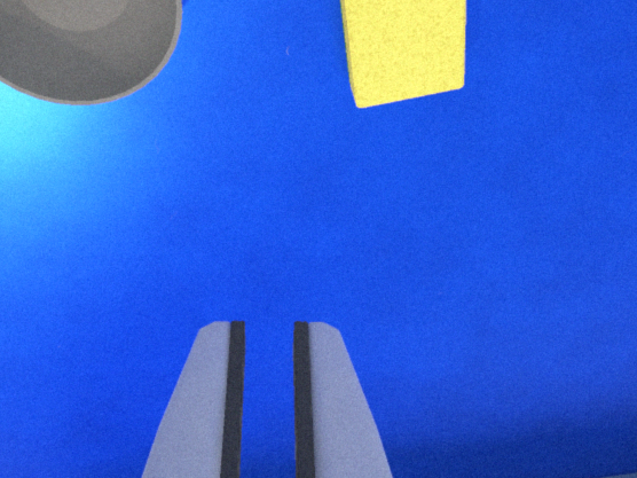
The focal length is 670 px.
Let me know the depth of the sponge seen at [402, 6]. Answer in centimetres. About 36.9 cm
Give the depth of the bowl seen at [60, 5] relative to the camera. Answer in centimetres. About 36.7 cm
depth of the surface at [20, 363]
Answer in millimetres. About 593 mm
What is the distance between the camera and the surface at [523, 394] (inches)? About 29.2 in
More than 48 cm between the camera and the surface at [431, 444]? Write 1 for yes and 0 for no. 1
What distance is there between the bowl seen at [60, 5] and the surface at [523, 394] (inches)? About 23.8 in
